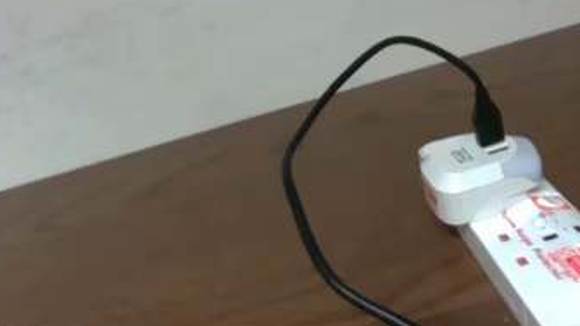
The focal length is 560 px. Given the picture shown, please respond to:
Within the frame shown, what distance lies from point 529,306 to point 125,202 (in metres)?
0.381

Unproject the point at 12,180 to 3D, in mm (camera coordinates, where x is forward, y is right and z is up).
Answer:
(631, -309, -19)

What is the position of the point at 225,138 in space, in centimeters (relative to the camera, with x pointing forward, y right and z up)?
(59.5, -6.8, 2.5)

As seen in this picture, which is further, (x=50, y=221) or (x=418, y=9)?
(x=418, y=9)

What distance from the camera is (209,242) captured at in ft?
1.440

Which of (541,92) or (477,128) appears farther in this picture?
(541,92)

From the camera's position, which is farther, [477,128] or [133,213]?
[133,213]

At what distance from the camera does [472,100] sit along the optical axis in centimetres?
52.0

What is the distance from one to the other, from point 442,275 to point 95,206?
34.9cm

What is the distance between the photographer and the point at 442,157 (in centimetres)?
35.5

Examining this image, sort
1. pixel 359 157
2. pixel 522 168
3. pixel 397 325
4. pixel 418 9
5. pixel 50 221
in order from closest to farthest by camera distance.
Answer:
1. pixel 397 325
2. pixel 522 168
3. pixel 359 157
4. pixel 50 221
5. pixel 418 9

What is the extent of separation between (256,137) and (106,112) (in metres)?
0.167

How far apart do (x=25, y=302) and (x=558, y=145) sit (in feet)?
1.407

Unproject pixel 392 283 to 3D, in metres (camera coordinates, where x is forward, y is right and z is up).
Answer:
(0.345, 0.064, -0.075)

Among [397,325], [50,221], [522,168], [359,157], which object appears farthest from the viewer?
[50,221]

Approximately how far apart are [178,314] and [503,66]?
1.333 ft

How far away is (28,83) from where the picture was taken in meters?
0.585

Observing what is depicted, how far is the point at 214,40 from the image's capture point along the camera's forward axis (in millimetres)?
584

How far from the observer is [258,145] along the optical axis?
562 millimetres

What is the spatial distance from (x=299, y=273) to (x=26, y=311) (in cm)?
21.5

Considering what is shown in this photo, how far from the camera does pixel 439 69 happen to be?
23.76 inches

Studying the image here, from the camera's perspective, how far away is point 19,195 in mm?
612

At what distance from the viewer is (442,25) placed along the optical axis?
0.601 m
